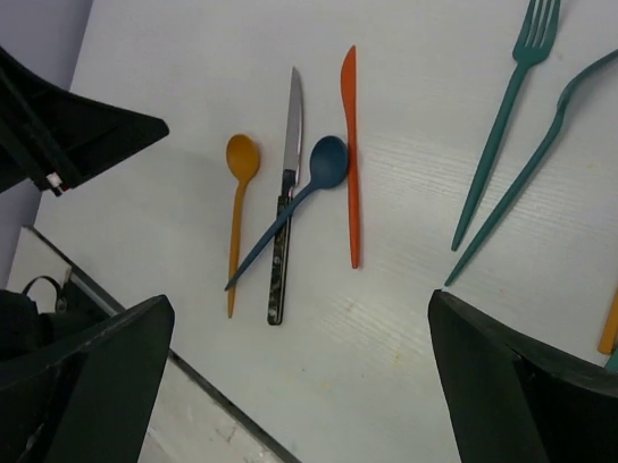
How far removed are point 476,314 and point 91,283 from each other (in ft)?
1.920

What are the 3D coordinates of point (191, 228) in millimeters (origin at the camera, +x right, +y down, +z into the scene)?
(-125, -3, 483)

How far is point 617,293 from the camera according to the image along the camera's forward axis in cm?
24.7

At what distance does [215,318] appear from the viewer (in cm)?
44.6

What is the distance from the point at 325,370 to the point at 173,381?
197mm

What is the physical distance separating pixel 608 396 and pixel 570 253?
23.6 centimetres

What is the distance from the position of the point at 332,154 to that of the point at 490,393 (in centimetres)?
28.9

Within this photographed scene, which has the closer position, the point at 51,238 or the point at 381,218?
the point at 381,218

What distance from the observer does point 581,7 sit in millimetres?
279

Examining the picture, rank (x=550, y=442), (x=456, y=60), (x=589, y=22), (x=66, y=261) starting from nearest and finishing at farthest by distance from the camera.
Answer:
(x=550, y=442) < (x=589, y=22) < (x=456, y=60) < (x=66, y=261)

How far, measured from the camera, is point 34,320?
482mm

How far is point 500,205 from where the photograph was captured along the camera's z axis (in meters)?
0.290

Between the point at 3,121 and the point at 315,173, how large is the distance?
0.221 meters

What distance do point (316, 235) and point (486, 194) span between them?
0.467 feet

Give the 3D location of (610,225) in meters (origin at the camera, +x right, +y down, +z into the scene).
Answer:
(0.175, -0.004, 0.255)

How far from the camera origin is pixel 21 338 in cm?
45.9

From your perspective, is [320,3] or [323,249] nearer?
[323,249]

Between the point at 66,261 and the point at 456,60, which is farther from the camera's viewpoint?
the point at 66,261

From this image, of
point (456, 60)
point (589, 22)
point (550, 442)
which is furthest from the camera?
point (456, 60)

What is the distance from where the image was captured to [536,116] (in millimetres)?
287

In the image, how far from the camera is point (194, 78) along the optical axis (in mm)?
506

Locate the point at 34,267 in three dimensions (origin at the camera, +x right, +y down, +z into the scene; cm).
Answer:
(-42.3, 5.5, 69.1)

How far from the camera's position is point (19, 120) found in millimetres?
299
